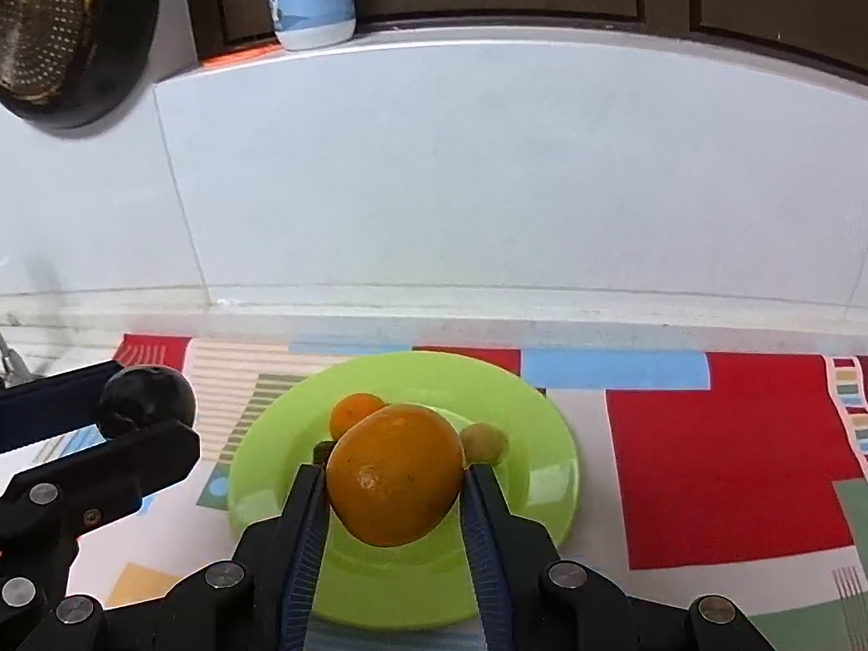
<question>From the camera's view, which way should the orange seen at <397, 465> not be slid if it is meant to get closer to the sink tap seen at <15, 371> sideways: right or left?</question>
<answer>right</answer>
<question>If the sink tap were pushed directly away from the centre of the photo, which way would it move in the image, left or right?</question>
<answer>left</answer>
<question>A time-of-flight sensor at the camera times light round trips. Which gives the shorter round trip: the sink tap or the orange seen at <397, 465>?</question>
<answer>the orange</answer>
